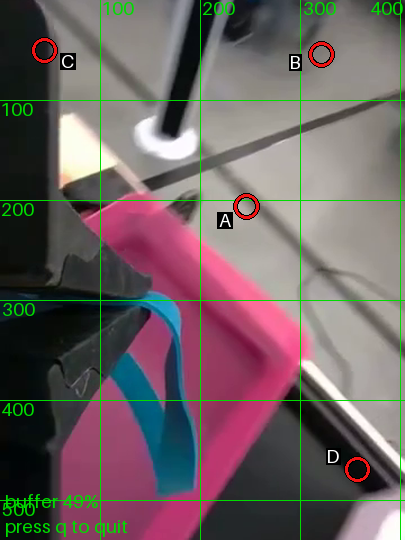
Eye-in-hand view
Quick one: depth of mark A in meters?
Estimated at 1.72 m.
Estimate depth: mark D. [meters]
It's 0.29 m away.
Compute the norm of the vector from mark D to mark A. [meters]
About 1.50 m apart.
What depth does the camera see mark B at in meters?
Mark B sits about 2.99 m away.
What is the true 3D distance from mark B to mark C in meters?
About 3.59 m, straight-line.
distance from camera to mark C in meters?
0.03 m from the camera.
